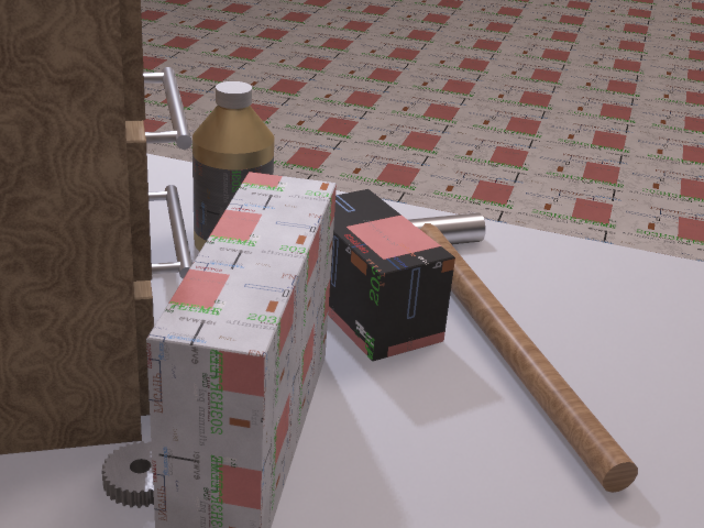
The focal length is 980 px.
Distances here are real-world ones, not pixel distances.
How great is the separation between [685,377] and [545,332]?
0.357ft

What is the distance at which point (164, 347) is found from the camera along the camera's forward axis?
487mm

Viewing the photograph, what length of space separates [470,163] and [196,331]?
2.409 m

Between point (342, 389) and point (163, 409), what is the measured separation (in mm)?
213

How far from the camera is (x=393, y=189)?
2656 millimetres

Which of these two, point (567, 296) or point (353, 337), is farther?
point (567, 296)

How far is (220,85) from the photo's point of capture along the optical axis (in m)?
0.808

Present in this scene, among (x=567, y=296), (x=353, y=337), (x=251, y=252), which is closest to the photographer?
(x=251, y=252)

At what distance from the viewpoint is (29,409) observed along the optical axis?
0.603 metres

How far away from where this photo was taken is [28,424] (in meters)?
0.608

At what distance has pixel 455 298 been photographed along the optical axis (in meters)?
0.818

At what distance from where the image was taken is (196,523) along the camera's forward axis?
54.4 cm

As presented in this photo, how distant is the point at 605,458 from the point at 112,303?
320 millimetres

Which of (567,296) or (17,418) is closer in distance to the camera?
(17,418)

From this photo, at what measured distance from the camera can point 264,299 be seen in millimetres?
525

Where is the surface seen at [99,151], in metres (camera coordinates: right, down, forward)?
(-0.138, -0.062, 0.530)

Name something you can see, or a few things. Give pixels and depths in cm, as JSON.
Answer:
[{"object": "bottle", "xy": [227, 155], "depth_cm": 79.8}, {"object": "gear", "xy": [130, 475], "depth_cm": 58.9}, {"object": "box", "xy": [241, 356], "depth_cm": 48.2}]

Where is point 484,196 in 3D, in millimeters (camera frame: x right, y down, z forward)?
(357, -183, 2657)
